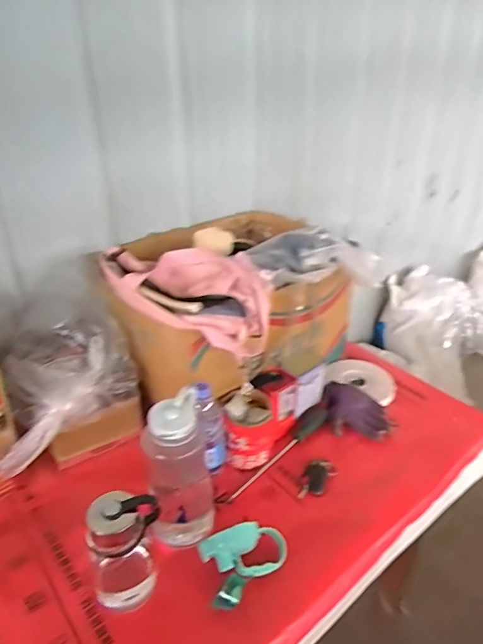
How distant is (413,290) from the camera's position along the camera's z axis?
2.088 meters

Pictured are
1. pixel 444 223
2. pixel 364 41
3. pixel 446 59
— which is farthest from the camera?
pixel 444 223

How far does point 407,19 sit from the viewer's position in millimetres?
1448

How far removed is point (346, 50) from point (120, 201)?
804mm

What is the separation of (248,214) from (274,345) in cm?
50.1

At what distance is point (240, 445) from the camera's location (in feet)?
2.763

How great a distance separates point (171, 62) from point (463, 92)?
1.434 meters

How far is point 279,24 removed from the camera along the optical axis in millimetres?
1122

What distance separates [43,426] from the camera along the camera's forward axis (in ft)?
2.626

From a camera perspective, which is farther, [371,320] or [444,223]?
[444,223]

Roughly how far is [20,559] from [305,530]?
0.470m

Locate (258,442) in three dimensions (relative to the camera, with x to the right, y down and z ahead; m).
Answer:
(0.033, 0.225, 0.855)

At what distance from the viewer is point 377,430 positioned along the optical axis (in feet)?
3.172

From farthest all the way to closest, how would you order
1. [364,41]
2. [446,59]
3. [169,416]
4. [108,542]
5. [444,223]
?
[444,223] → [446,59] → [364,41] → [169,416] → [108,542]

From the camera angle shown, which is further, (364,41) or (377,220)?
(377,220)

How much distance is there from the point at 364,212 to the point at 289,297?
98.2 centimetres

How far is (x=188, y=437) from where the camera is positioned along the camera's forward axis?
660mm

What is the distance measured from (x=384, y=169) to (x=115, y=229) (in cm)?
104.7

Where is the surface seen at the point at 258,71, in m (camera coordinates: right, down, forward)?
(0.042, -0.623, 1.132)

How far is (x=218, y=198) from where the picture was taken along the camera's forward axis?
1295 millimetres

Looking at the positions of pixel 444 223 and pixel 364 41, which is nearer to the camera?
pixel 364 41

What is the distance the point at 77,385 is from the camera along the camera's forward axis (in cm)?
82.5

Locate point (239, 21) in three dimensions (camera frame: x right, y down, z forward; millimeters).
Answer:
(-4, -694, 1051)
